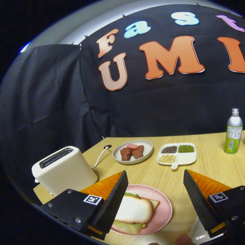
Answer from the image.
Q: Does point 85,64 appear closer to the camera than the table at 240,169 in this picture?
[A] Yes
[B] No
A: [B] No
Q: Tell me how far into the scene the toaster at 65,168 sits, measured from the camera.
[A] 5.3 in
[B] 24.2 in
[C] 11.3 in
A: [C] 11.3 in
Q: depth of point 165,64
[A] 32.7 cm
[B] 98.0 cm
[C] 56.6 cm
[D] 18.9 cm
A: [C] 56.6 cm
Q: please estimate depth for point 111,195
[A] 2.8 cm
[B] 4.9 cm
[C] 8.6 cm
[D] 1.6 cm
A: [C] 8.6 cm
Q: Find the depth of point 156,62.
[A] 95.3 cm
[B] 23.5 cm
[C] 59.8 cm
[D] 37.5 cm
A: [C] 59.8 cm
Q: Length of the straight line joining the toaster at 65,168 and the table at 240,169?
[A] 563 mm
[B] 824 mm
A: [A] 563 mm
